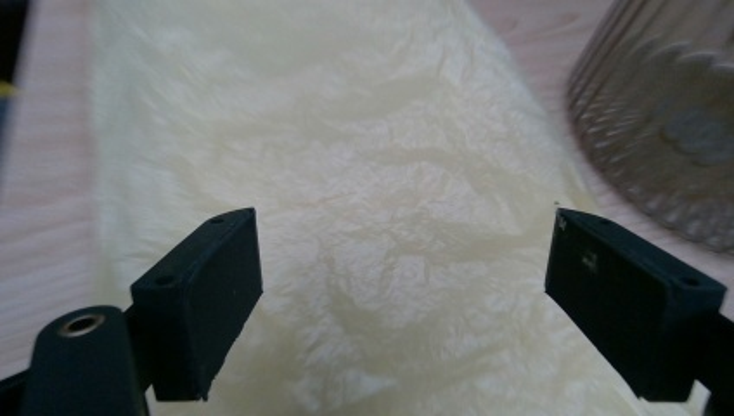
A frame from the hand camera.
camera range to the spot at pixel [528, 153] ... 210 millimeters
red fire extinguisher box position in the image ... no red fire extinguisher box visible
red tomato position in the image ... no red tomato in this image
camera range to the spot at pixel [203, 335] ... 70 millimeters
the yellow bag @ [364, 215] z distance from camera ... 181 millimeters
